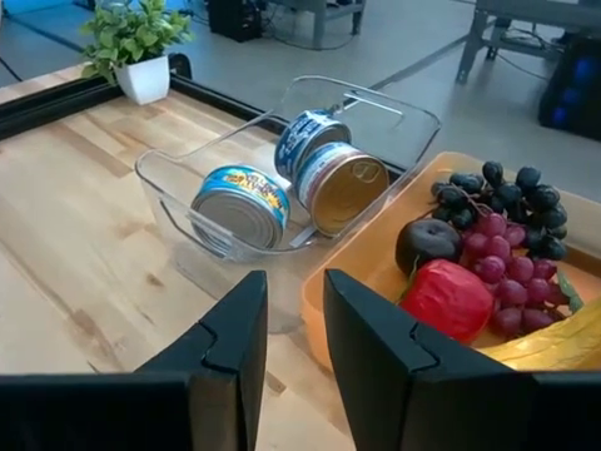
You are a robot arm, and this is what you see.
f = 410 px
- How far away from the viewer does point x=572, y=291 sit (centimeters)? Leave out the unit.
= 32.2
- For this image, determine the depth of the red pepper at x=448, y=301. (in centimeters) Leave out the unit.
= 29.3
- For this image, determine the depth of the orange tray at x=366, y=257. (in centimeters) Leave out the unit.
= 34.7
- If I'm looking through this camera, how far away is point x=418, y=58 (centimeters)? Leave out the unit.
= 322.5
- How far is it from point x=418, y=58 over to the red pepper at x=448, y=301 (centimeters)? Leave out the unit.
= 332.7
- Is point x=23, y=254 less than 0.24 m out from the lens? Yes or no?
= No
